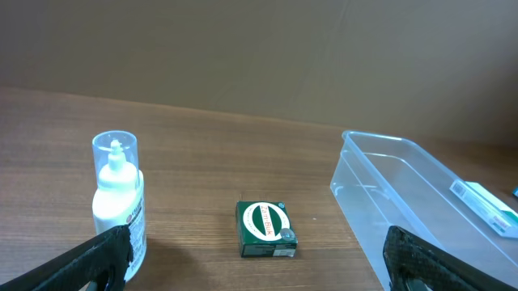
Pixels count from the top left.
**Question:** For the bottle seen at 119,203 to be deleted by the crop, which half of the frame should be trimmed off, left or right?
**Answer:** left

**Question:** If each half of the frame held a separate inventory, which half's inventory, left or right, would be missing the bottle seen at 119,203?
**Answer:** right

